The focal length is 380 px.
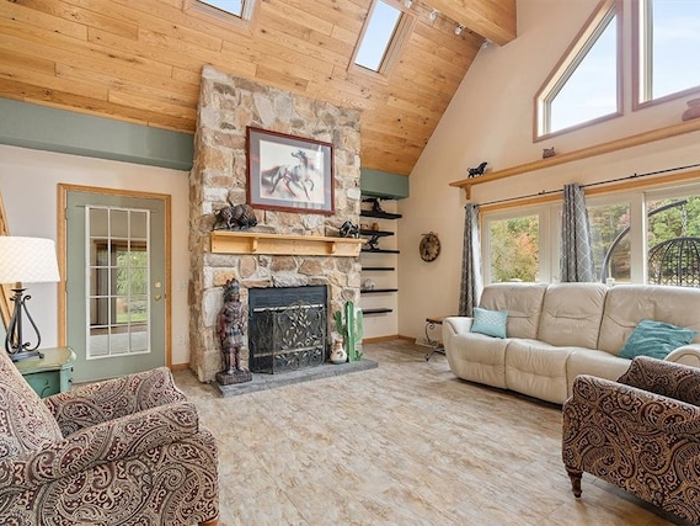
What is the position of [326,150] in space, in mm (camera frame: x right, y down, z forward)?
(-288, -1403, 4712)

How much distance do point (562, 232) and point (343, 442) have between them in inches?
122

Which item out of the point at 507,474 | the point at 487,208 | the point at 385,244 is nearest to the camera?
the point at 507,474

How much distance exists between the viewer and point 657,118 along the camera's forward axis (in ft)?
11.1

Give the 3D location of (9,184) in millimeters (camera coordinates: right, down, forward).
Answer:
(-3293, -762, 3718)

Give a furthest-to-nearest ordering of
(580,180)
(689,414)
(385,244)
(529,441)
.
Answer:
(385,244) → (580,180) → (529,441) → (689,414)

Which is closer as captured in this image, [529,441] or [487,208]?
[529,441]

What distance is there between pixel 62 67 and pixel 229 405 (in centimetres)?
340

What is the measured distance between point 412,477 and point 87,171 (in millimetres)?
4254

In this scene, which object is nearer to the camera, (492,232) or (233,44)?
(233,44)

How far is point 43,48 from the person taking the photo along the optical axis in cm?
333

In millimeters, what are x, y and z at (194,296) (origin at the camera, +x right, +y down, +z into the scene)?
(-1749, 375, 4292)

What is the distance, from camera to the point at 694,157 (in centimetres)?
314

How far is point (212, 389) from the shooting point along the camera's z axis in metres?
3.74

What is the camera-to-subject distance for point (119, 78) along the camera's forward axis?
12.1 ft

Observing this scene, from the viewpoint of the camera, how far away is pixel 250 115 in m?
4.19

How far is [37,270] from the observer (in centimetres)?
234

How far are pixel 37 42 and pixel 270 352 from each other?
3.49 m

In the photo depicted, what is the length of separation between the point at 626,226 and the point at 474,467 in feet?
9.58

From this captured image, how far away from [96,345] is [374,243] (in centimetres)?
385

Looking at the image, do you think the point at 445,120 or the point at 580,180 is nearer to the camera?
the point at 580,180

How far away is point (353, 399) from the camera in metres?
3.44

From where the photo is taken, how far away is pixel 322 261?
15.3 ft
